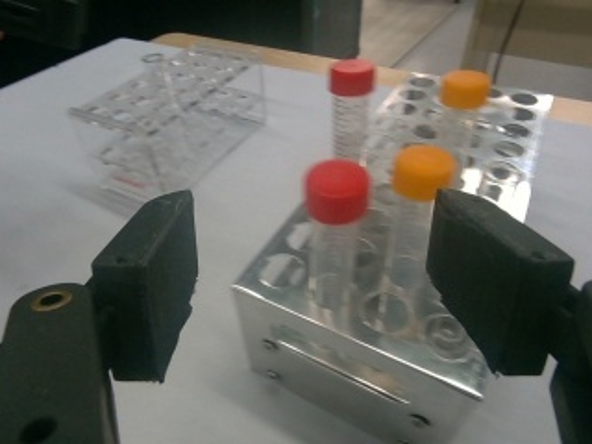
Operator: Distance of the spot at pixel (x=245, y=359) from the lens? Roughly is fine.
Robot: From the lens, the spot at pixel (x=245, y=359) is about 0.22 metres away.
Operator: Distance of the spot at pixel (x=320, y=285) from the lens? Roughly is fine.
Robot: From the lens, the spot at pixel (x=320, y=285) is about 0.15 metres away.
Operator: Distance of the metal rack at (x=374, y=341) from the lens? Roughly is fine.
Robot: From the lens, the metal rack at (x=374, y=341) is about 0.15 metres away.
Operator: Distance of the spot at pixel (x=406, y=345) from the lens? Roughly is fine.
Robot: From the lens, the spot at pixel (x=406, y=345) is about 0.15 metres away.
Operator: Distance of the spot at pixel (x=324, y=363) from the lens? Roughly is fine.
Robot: From the lens, the spot at pixel (x=324, y=363) is about 0.17 metres away.
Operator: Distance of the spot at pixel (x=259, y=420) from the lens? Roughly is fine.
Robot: From the lens, the spot at pixel (x=259, y=420) is about 0.20 metres away.
